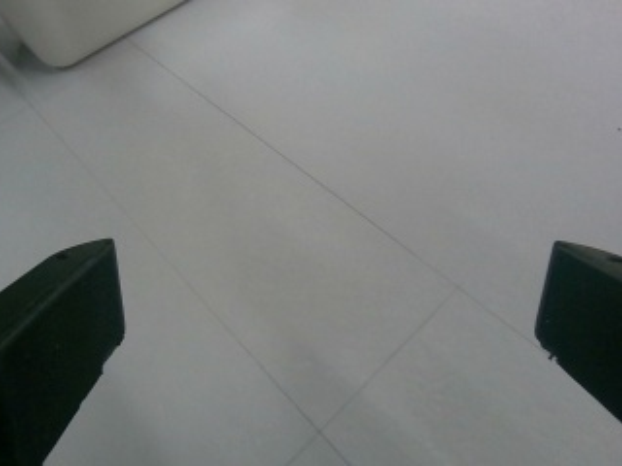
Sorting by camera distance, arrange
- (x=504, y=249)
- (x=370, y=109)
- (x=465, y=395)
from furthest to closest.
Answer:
(x=370, y=109)
(x=504, y=249)
(x=465, y=395)

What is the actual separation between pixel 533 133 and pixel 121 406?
26.4cm

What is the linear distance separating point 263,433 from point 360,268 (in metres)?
0.09

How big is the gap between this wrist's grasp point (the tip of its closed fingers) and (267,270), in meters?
0.11

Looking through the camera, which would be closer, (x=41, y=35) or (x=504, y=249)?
(x=504, y=249)

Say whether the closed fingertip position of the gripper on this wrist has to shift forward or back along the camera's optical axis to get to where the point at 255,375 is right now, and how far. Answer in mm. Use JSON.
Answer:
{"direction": "forward", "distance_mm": 77}

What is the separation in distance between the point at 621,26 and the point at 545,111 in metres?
0.10

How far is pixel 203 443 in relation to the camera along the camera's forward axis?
176 mm

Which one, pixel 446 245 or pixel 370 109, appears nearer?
pixel 446 245

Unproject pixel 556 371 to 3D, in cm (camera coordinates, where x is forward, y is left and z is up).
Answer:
(18.3, -10.4, -5.9)

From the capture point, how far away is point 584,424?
172 millimetres

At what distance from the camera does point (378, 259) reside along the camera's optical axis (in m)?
0.22

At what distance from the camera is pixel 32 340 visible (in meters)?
0.06

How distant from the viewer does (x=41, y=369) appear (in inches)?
2.43

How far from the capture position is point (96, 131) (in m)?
0.28

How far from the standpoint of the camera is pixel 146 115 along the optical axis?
286 mm

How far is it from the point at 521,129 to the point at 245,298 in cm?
18.9

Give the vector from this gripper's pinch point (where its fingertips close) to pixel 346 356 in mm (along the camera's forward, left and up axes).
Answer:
(80, -13, -49)

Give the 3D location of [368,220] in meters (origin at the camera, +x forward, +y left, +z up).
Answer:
(0.229, -0.031, 0.007)

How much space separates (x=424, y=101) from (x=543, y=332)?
210 mm

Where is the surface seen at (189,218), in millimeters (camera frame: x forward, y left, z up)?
(238, 69, 8)

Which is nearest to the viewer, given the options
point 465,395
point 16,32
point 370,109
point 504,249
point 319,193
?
point 465,395

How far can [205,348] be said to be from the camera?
19.8 cm

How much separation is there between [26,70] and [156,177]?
6.96 inches

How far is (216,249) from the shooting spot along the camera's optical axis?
0.742 feet

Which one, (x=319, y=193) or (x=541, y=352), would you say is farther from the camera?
(x=319, y=193)

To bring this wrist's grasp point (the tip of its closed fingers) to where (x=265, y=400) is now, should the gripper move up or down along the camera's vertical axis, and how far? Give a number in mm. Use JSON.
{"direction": "down", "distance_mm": 67}
